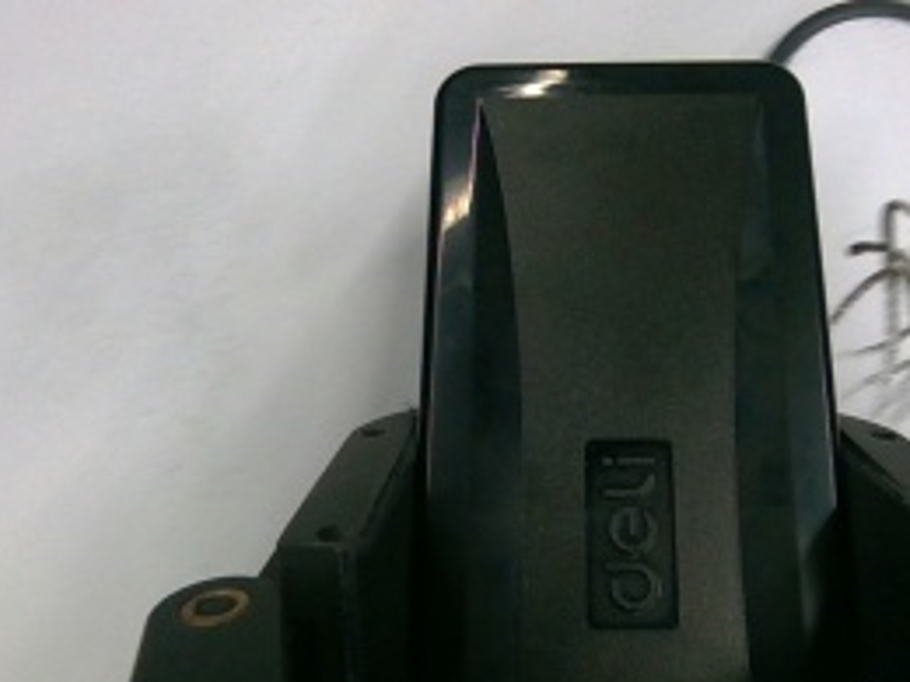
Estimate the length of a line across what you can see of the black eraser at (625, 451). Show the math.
Real size ~ 4.3 cm
Edges: (418, 451), (834, 451)
Size in the image = 834 - 418 = 416 px
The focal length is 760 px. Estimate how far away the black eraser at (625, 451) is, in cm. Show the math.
Distance = focal length * real size / size in the image = 760 * 4.3 / 416 = 7.9 cm
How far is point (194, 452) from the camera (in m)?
0.133
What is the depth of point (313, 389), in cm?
13.4
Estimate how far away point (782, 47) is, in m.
0.134
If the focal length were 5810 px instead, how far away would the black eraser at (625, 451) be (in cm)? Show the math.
Distance = focal length * real size / size in the image = 5810 * 4.3 / 416 = 60.1 cm
